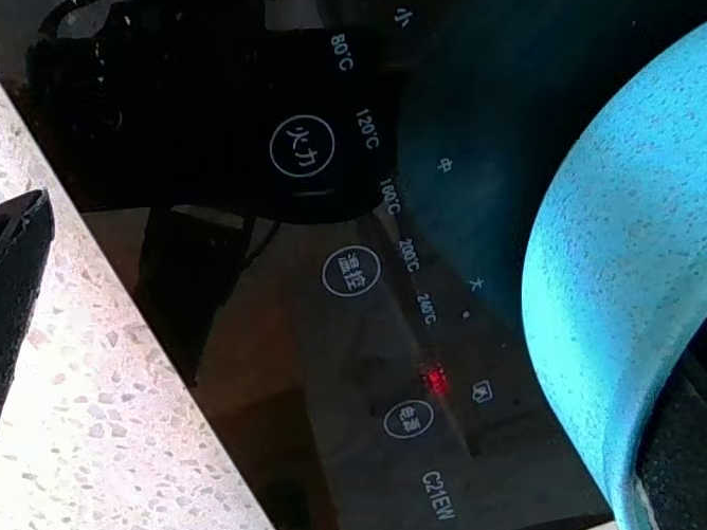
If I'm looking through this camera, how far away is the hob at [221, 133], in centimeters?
around 12.3 cm

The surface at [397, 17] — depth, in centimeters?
around 12.1 cm

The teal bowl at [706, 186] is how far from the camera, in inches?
around 4.0 in

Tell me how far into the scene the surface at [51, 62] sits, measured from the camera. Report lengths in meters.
around 0.109 m

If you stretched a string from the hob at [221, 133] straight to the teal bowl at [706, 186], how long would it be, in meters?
around 0.075 m

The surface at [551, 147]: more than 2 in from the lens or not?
yes

